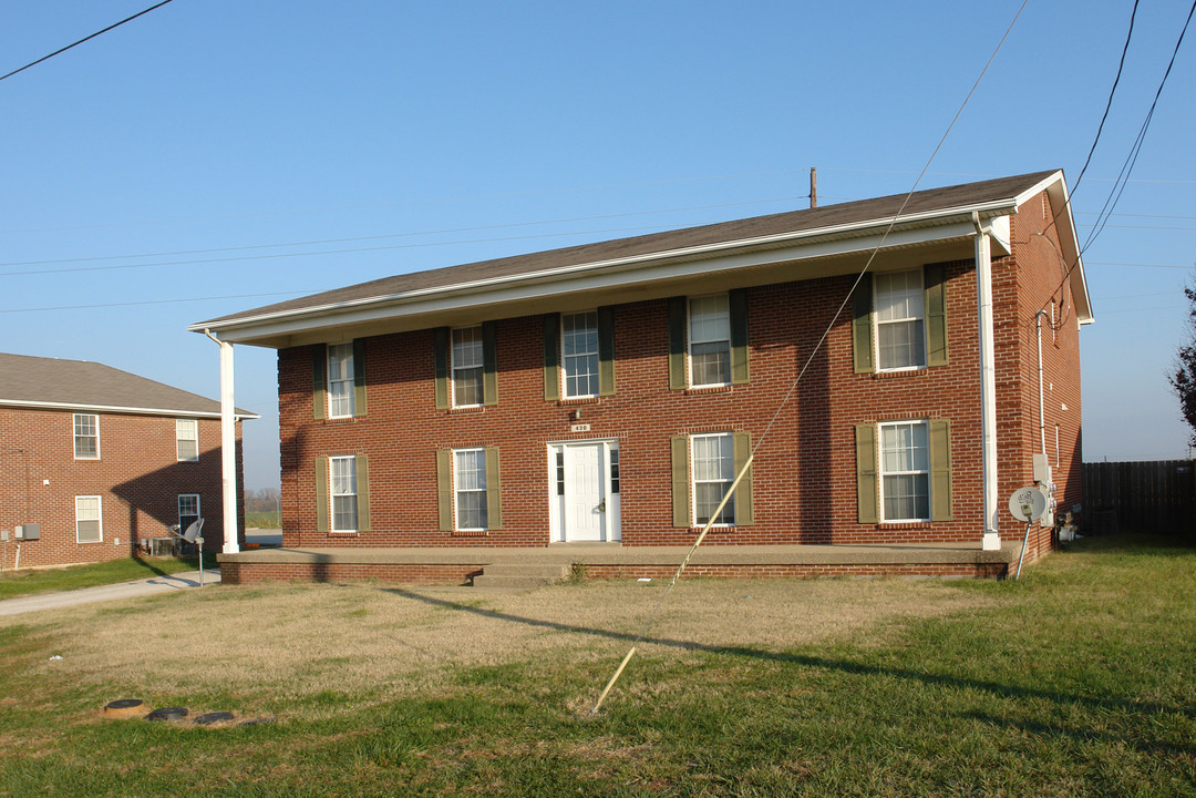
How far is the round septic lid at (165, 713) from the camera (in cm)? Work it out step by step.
Endpoints: (147, 714), (188, 714)
Actual size: about 31.9 cm
Size in pixels = 188 - 147 = 41 px
Focal length: about 990 px
Distance from the camera = focal length * actual size / size in pixels = 990 * 31.9 / 41 = 770.3 cm
